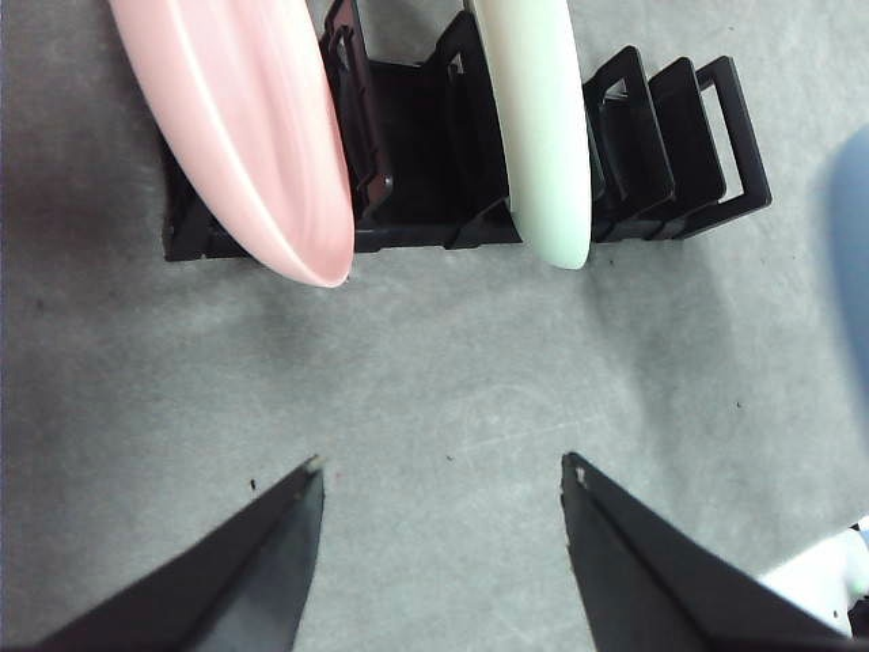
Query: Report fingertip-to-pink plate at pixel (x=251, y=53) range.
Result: 23.8 cm
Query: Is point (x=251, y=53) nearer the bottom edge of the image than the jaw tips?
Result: no
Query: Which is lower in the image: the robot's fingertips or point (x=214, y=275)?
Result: the robot's fingertips
